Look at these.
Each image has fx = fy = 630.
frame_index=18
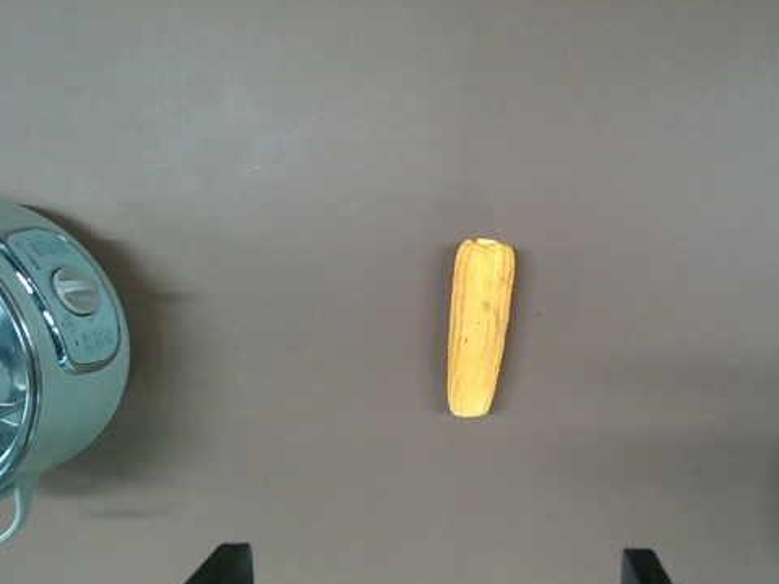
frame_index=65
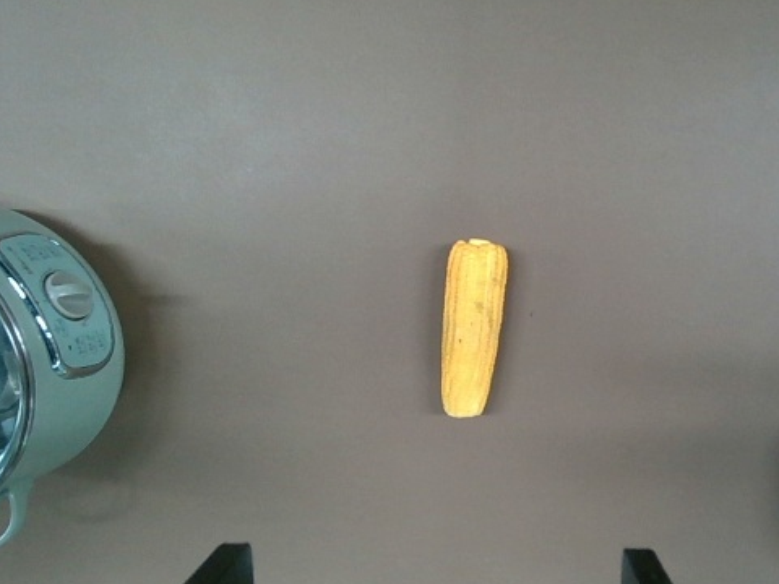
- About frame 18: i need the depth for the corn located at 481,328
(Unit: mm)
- I'd say 531 mm.
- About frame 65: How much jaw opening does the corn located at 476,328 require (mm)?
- About 51 mm.
